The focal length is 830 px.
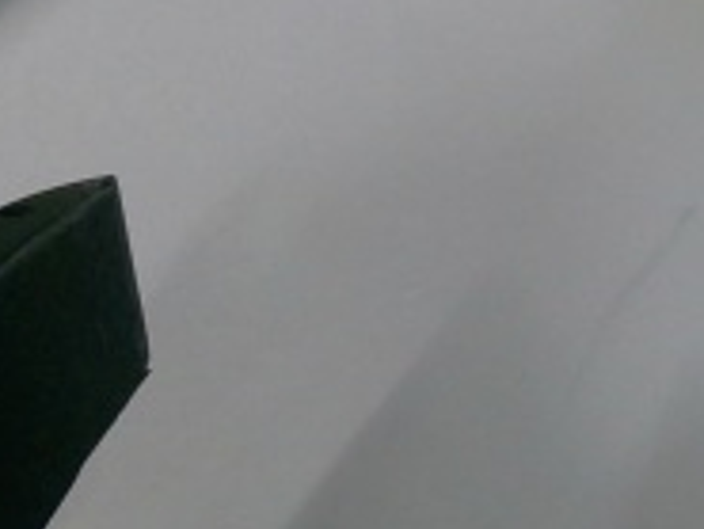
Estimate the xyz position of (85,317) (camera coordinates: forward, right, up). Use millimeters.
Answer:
(90, -27, -5)

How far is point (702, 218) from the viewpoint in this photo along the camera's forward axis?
0.13m

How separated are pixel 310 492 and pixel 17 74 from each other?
0.407 feet

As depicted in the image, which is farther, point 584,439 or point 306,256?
point 306,256

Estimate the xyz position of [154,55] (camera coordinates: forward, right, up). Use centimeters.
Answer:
(18.8, -4.2, 4.6)

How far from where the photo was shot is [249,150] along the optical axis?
166 millimetres

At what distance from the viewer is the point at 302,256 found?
0.15m

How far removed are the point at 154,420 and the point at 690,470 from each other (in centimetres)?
8.7

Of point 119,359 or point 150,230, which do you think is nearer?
point 119,359

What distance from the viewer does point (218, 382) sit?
0.14 m

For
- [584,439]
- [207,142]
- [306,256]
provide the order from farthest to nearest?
[207,142], [306,256], [584,439]

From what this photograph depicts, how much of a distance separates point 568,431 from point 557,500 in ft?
0.03

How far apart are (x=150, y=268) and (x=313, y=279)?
33 mm

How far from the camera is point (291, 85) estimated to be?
0.561ft

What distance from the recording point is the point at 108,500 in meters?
0.14

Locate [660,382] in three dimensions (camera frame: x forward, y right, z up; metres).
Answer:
(0.120, 0.047, -0.018)

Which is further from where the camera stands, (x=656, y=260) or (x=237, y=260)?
(x=237, y=260)

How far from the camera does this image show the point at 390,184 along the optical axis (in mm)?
152

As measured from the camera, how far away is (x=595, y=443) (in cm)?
12.0

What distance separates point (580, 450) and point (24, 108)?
5.56 inches

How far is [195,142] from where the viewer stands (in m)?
0.17

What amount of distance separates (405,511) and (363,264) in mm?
43

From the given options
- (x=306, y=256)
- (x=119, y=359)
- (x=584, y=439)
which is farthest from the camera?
(x=306, y=256)
